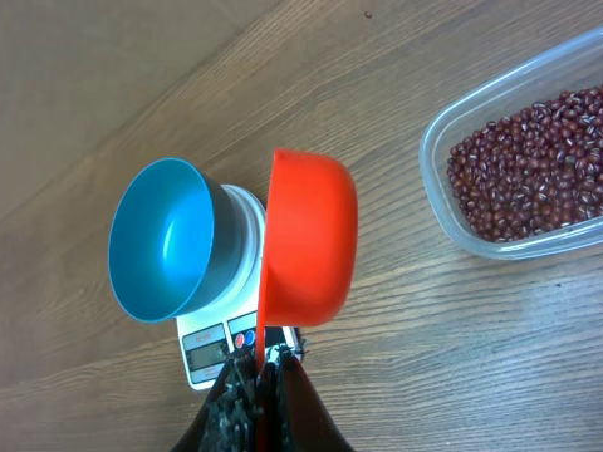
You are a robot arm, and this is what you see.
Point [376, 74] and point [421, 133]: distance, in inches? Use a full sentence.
Going straight from point [376, 74] to point [421, 133] covers 3.4 inches.
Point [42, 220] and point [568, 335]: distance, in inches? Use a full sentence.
Going straight from point [42, 220] to point [568, 335] covers 33.5 inches.
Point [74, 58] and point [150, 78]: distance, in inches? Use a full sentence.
Going straight from point [74, 58] to point [150, 78] covers 4.0 inches.
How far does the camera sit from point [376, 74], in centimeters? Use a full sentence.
Point [376, 74] has a depth from the camera of 41.9 centimeters.
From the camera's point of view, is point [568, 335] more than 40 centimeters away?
no
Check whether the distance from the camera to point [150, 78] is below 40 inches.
yes
